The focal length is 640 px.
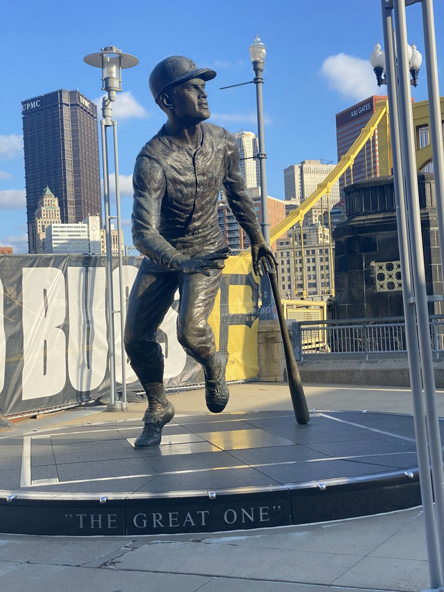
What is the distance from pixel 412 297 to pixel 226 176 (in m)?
3.29

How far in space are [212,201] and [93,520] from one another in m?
2.67

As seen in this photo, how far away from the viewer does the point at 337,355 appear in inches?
491

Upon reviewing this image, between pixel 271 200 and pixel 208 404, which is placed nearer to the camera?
pixel 208 404

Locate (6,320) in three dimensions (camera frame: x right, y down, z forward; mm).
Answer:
(-2903, 335, 8625)

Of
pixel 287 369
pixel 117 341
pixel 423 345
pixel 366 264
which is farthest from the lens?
pixel 366 264

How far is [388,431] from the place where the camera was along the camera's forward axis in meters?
5.43

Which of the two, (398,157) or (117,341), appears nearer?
(398,157)

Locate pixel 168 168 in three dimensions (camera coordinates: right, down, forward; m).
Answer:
(-0.41, -0.97, 4.87)

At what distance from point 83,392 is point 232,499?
21.3 ft

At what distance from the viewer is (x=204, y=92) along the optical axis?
493cm

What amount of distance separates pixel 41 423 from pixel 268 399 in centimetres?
350

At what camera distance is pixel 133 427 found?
6422 mm

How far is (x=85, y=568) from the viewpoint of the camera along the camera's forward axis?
3.11 m

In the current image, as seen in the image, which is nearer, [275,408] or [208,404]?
[208,404]

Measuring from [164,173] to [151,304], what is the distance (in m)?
1.03

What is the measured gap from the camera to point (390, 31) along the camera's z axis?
2.49 metres

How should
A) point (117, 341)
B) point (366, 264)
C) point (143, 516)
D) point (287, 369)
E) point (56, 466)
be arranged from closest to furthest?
1. point (143, 516)
2. point (56, 466)
3. point (287, 369)
4. point (117, 341)
5. point (366, 264)

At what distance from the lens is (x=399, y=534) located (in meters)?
3.38

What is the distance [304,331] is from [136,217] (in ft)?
28.8

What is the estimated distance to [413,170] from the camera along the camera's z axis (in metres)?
2.36

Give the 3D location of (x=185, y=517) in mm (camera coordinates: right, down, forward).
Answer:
(-207, 1248, 3607)

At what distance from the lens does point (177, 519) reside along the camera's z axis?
361cm
